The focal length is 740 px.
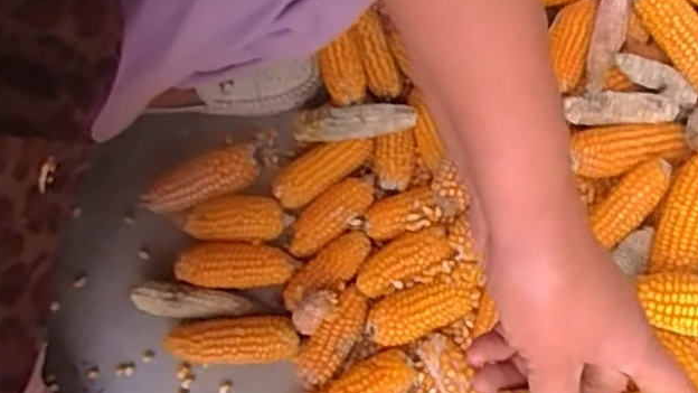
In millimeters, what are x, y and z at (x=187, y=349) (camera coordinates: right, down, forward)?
(-129, 123, 612)

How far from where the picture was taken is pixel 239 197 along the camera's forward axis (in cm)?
64.1

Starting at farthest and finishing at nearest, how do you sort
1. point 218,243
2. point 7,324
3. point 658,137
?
point 218,243
point 658,137
point 7,324

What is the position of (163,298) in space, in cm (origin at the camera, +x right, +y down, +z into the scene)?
(-15.2, 8.4, 62.7)

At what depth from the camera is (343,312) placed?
1.972 feet

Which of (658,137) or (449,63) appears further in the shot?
(658,137)

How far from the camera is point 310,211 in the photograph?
630 mm

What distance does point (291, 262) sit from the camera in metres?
0.628

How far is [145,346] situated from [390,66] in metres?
0.317

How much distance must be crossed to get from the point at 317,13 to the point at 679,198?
31.9cm

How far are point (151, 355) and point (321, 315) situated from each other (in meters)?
0.157

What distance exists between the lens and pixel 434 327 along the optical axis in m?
0.593

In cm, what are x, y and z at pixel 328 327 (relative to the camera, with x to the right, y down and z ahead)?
(-1.6, 10.4, 59.6)

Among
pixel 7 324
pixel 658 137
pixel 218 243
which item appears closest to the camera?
pixel 7 324

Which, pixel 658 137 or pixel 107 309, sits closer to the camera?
pixel 658 137

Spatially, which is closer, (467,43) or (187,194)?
(467,43)

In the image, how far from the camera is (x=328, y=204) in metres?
0.627

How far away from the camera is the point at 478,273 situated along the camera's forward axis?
0.591 m

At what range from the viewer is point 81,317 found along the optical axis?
0.652m

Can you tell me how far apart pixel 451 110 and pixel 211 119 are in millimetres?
437

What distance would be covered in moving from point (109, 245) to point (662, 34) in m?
0.500

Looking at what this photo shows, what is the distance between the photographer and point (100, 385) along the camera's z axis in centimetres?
63.7

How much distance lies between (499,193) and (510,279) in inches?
1.41
